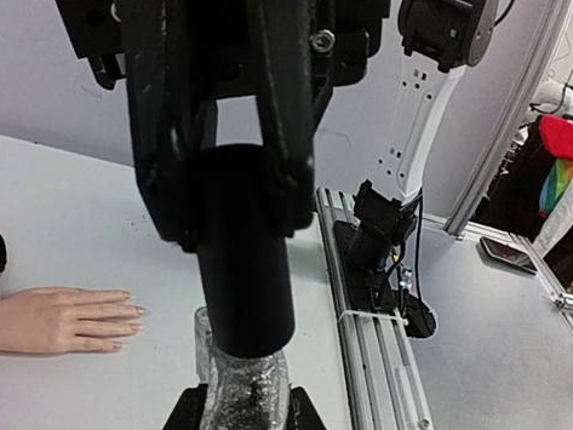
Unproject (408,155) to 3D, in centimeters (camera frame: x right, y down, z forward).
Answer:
(14.6, -6.9, 47.4)

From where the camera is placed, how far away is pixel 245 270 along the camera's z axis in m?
0.07

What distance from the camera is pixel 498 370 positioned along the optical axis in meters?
0.53

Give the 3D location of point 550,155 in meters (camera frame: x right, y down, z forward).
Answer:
(0.943, -0.195, 1.256)

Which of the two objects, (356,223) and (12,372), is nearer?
(12,372)

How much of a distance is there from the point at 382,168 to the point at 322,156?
0.24 meters

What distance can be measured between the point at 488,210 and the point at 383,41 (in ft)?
3.78

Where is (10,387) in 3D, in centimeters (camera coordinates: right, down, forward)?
(-25.7, 16.9, 30.7)

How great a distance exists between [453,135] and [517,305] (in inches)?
13.44

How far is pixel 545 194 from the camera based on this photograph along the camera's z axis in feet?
4.18

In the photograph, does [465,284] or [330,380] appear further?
[465,284]

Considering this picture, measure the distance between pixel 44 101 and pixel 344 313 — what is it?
62.5 cm

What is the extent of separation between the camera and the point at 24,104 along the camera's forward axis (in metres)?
0.64

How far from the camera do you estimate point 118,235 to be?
0.54 m

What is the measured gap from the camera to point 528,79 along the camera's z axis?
65.0 cm

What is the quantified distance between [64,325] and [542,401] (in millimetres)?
635

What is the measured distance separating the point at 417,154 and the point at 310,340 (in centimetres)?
25.7

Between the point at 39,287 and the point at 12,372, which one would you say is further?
the point at 39,287

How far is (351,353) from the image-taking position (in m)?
0.49

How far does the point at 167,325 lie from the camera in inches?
17.47

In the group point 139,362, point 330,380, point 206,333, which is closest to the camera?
point 206,333

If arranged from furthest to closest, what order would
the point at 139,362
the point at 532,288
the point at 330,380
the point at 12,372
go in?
the point at 532,288 → the point at 330,380 → the point at 139,362 → the point at 12,372

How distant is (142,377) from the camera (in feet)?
1.24
